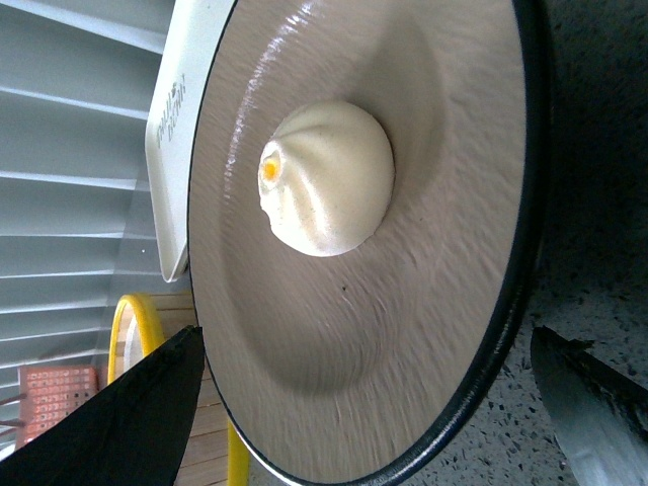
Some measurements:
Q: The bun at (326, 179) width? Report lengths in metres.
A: 0.049
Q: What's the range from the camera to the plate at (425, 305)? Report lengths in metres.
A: 0.110
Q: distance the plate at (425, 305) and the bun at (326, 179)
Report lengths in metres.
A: 0.051
